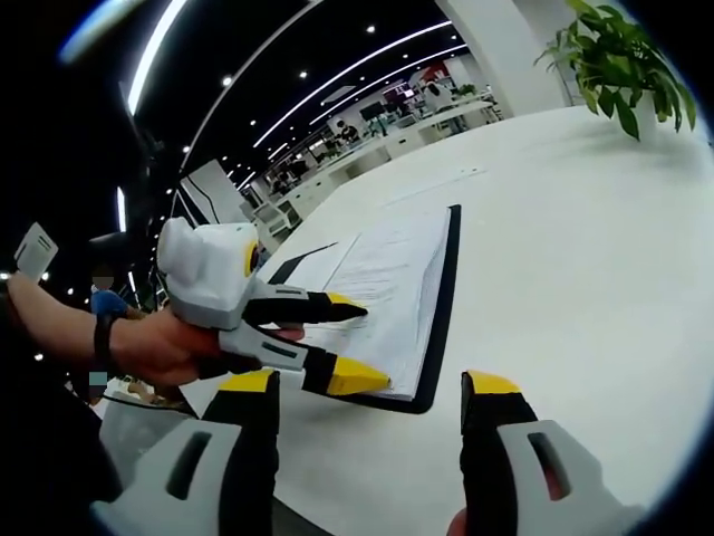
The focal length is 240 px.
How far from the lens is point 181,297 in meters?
0.127

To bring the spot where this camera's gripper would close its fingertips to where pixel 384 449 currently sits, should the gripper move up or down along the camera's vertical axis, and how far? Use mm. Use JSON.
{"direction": "down", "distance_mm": 69}

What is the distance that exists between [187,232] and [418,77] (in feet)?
24.892

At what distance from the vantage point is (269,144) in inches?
193.23

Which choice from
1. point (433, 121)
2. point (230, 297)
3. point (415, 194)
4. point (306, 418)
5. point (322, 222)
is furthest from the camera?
point (433, 121)

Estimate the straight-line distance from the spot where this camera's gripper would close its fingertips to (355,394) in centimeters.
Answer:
8.6

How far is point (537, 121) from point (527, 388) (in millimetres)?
903

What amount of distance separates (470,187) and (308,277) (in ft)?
1.173

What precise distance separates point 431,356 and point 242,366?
0.498ft

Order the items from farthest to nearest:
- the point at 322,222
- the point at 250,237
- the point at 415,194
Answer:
the point at 322,222 → the point at 415,194 → the point at 250,237

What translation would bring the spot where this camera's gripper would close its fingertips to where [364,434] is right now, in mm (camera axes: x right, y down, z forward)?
(-5, 68, 32)

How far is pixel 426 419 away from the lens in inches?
5.69

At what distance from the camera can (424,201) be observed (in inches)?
17.63

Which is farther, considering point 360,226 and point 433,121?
point 433,121

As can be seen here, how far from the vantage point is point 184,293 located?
0.128m

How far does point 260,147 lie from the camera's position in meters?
4.842

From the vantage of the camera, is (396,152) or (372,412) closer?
(372,412)

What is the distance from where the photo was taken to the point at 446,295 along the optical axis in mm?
230

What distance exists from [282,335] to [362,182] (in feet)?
2.836

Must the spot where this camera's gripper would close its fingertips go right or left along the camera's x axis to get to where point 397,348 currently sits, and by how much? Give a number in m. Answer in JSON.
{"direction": "right", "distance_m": 0.024}

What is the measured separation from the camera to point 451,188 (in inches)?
17.03

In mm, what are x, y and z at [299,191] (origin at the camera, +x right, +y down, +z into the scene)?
(-862, -1069, 2863)

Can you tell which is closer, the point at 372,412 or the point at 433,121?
the point at 372,412

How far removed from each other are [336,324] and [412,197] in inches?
14.00

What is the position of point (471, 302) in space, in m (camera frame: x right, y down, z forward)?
(0.100, 0.027, 0.207)

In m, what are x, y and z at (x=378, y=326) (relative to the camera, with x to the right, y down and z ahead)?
(0.013, 0.054, 0.235)

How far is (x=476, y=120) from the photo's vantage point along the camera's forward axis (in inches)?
140.61
